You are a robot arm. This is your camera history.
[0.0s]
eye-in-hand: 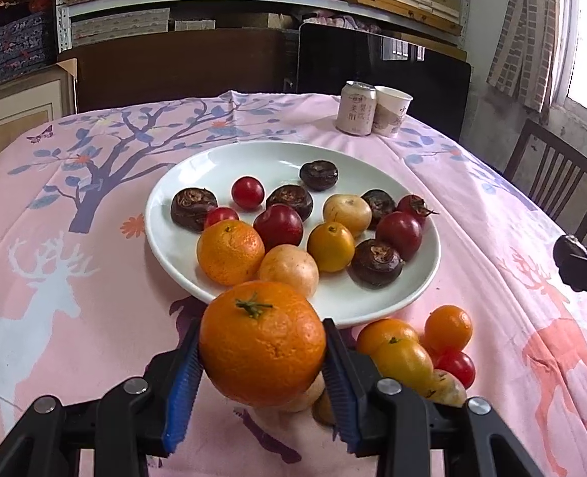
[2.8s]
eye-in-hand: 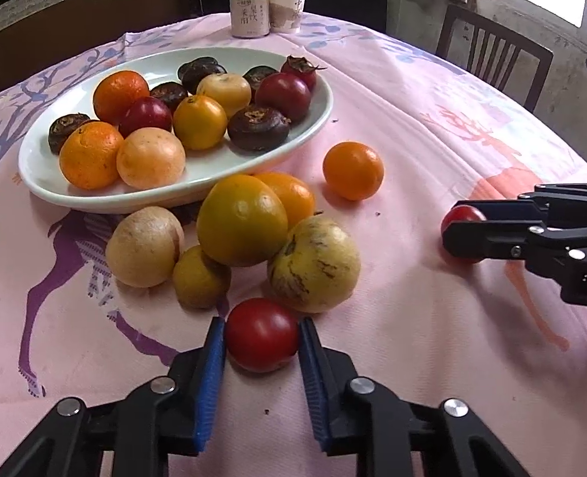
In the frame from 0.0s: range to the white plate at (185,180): 28.9 centimetres
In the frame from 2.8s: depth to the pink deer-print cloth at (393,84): 31.6 centimetres
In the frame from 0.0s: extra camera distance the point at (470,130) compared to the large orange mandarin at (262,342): 141.2 centimetres
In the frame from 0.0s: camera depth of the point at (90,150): 38.3 centimetres
